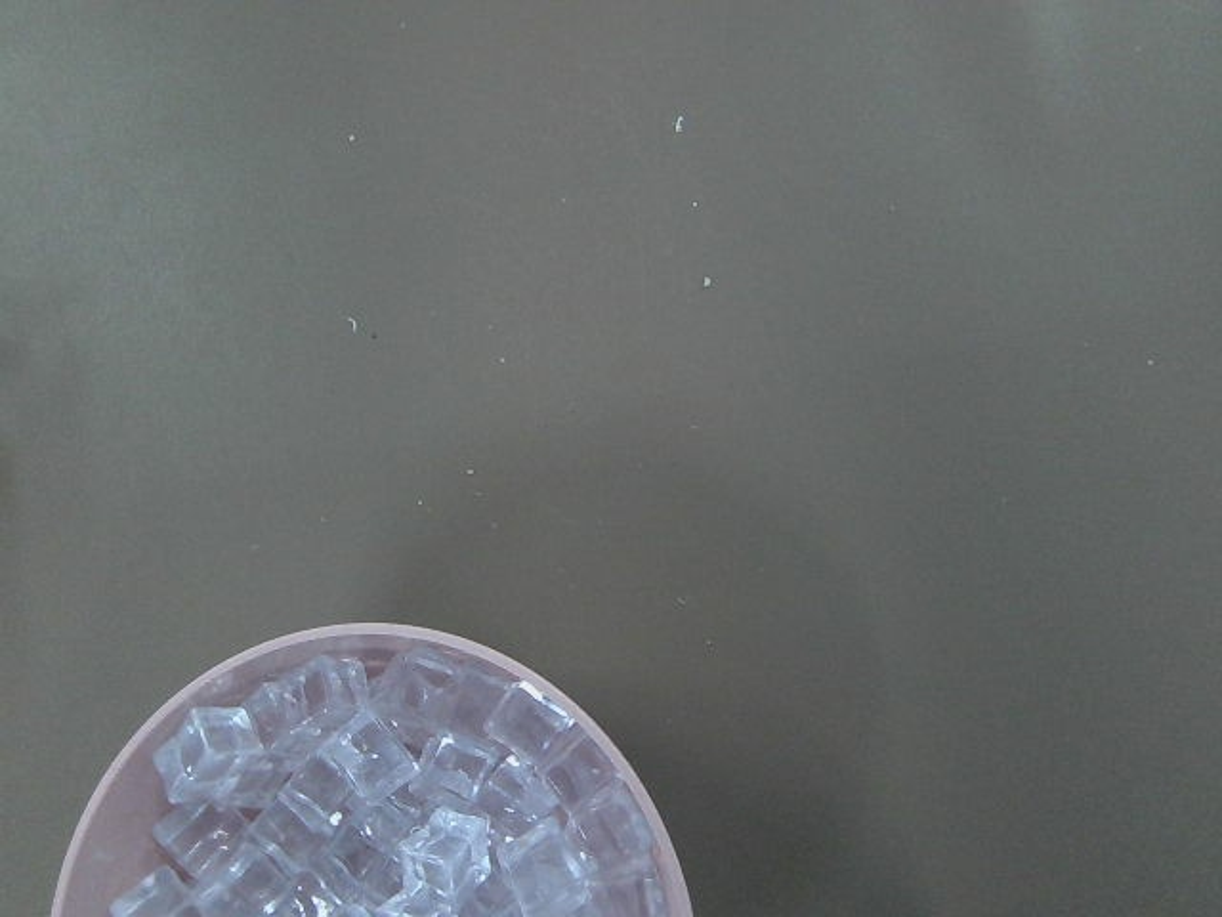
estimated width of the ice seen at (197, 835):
2.3 cm.
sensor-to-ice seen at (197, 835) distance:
29.7 cm.
